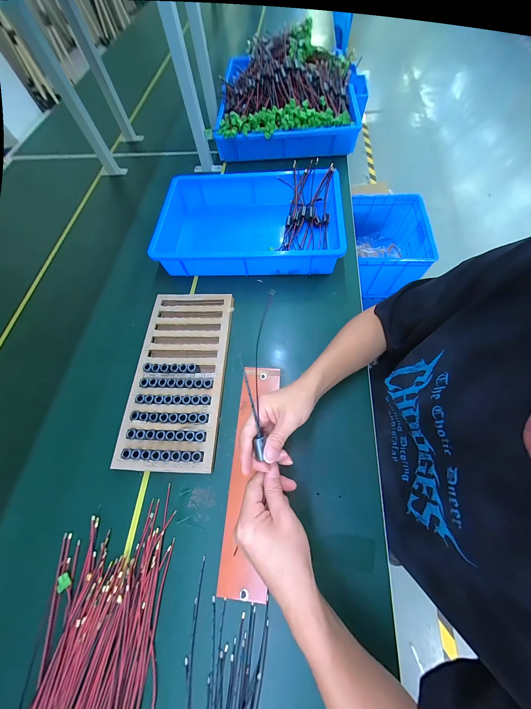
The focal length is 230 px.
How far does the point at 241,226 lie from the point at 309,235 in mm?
203

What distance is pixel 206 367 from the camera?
467 mm

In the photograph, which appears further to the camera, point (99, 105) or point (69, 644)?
point (99, 105)

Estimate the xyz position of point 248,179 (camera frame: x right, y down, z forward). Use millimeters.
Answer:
(-42, -442, 590)

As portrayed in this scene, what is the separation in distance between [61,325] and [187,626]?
2.149 ft

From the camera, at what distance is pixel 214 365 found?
0.465 metres

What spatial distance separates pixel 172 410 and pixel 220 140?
0.718 meters

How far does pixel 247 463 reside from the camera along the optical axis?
28.6cm

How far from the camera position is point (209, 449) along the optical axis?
399mm

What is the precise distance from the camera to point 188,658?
0.313 m

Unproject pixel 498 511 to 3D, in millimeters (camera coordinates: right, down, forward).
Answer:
(192, 130, 192)

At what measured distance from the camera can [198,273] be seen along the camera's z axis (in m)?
0.559

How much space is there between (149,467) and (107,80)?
99.4 cm

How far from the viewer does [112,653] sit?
31.2 centimetres

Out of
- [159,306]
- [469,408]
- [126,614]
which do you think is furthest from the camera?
[159,306]

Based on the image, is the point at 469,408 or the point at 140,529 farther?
the point at 140,529

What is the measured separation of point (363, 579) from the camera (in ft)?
1.086

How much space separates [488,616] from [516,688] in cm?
3.8

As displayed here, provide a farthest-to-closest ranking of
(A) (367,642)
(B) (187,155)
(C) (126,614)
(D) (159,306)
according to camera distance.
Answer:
1. (B) (187,155)
2. (D) (159,306)
3. (C) (126,614)
4. (A) (367,642)

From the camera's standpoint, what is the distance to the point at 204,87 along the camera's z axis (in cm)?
61.0

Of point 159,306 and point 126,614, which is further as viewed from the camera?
point 159,306

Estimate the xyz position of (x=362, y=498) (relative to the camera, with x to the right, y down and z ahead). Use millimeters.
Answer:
(157, 231, 374)

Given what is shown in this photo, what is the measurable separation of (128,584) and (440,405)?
491mm
